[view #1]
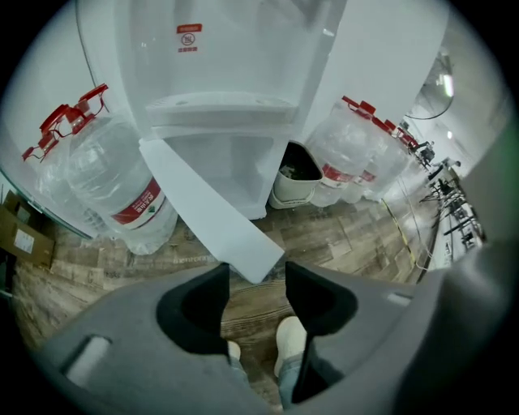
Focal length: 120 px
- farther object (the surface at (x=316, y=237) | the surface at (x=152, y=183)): the surface at (x=316, y=237)
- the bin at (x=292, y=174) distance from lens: 501 millimetres
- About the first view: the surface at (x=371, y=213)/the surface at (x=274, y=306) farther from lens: the surface at (x=371, y=213)
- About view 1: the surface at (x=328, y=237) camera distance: 545 millimetres
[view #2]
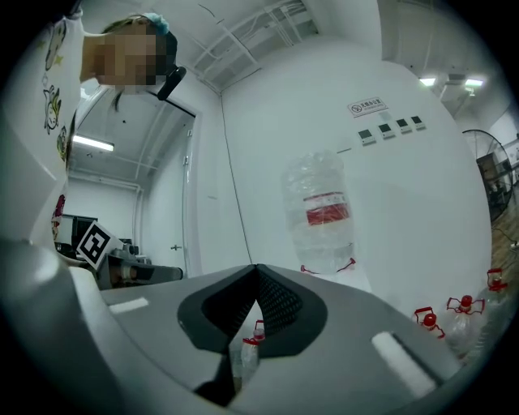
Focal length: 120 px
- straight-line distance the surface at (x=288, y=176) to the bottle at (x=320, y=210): 198 millimetres
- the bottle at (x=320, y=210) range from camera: 384 millimetres
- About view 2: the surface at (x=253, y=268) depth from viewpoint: 98 millimetres
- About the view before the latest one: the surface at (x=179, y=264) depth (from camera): 392 millimetres
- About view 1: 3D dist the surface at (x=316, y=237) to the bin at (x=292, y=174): 310 millimetres
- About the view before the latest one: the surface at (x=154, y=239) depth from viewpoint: 373 millimetres
